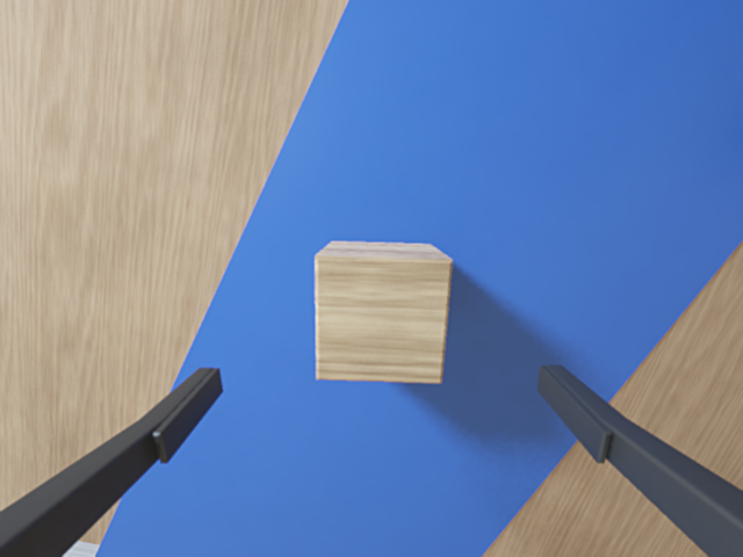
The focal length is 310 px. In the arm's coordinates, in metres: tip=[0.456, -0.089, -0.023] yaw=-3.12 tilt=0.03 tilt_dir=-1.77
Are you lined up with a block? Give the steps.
Block: pixel (381, 312)
Going straight down, the gripper lands at: (377, 344)
Gap right in the picture ≈ 0.002 m
Gap up in the picture ≈ 0.014 m
Picture right, in the arm's axes = (cos(yaw), sin(yaw)) = (cos(-3.12), sin(-3.12)) = (-1.000, -0.022)
Picture up, in the arm's axes = (-sin(yaw), cos(yaw)) = (0.022, -1.000)
Move = gap right × picture right + gap up × picture up = 0.002 × (-1.000, -0.022) + 0.014 × (0.022, -1.000) = (-0.002, -0.014) m
Target = tip + move = (0.456, -0.089) + (-0.002, -0.014) = (0.454, -0.103) m
Distance to move = √((-0.002)² + (-0.014)²) = 0.014 m
Lined up (within 0.02 m)? 0.014 < 0.02, so yes
